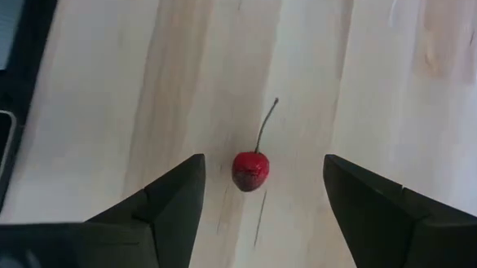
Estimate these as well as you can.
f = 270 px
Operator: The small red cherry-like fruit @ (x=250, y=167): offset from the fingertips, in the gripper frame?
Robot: 0.8 cm to the left, 2.0 cm down and 3.2 cm forward
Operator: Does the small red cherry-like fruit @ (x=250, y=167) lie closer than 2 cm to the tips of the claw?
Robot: no
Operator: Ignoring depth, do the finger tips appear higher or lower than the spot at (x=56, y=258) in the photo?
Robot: higher
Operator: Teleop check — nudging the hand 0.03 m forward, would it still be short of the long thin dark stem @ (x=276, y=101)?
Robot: yes
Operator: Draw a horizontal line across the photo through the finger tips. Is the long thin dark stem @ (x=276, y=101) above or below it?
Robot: above
